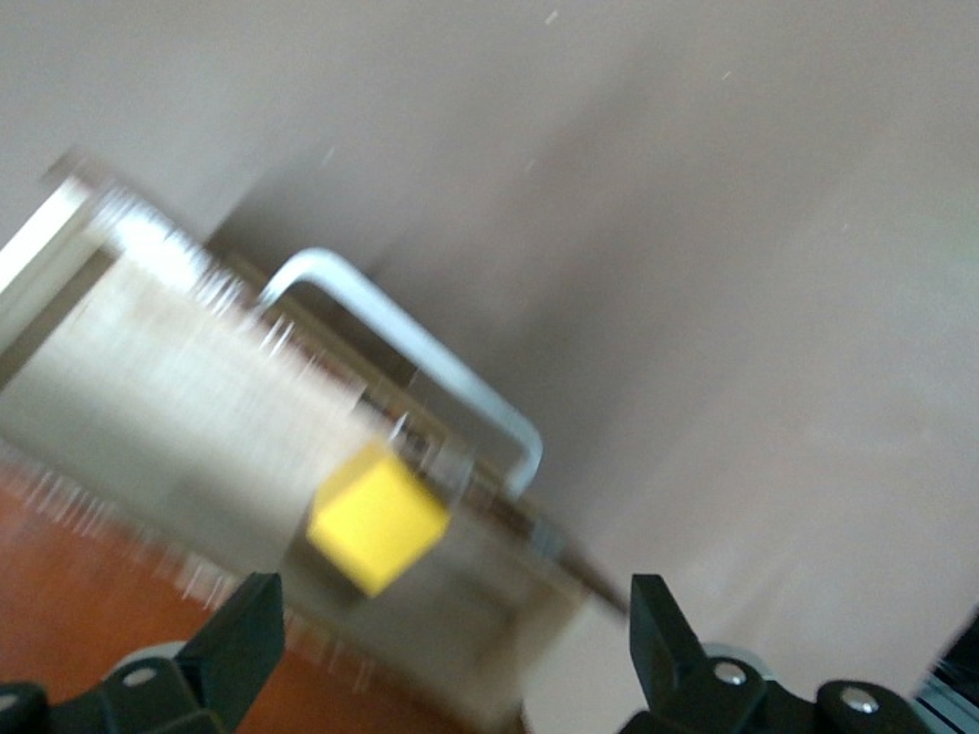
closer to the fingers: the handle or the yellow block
The yellow block.
